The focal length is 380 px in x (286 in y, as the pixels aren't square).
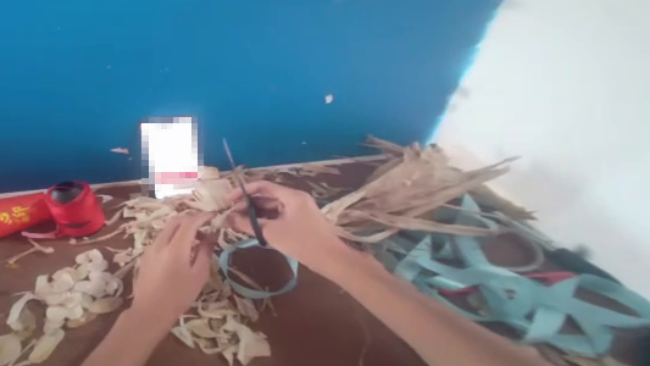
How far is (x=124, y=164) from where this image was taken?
526 millimetres

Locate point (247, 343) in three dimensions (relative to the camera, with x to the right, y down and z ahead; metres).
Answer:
(-0.075, 0.203, 0.390)

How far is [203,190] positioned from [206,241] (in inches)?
5.71

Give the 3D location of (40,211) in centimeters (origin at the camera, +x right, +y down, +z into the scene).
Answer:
(-37.3, 6.1, 43.5)

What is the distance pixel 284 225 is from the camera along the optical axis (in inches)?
15.15

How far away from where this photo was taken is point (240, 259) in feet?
1.581

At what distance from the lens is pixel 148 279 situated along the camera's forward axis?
1.165ft

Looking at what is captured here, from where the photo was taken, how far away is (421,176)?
0.553 meters

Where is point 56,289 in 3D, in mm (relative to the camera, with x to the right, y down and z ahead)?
(-289, 168, 373)

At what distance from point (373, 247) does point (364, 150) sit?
0.749 feet

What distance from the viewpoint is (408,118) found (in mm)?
660

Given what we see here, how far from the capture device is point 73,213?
1.373 feet

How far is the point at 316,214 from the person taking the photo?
0.398 metres

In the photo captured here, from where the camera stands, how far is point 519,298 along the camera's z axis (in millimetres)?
498

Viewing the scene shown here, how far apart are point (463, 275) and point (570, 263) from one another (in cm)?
12.1
